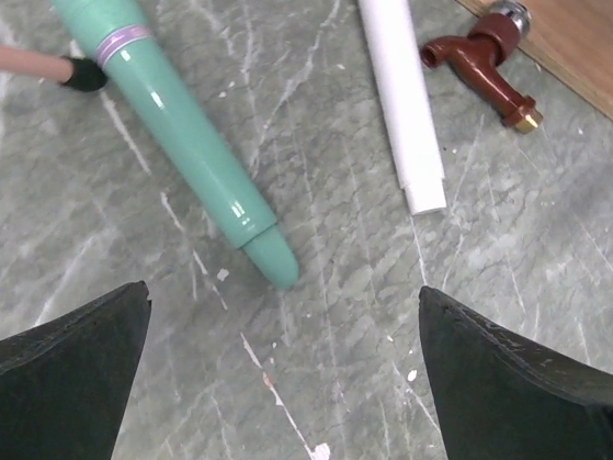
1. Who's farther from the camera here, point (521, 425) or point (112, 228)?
Looks like point (112, 228).
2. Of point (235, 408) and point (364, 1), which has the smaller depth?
Point (235, 408) is closer.
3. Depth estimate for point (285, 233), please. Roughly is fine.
Around 31 centimeters.
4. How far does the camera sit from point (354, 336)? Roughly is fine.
About 31 centimeters.
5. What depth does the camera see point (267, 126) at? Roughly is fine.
Point (267, 126) sits about 33 centimeters away.
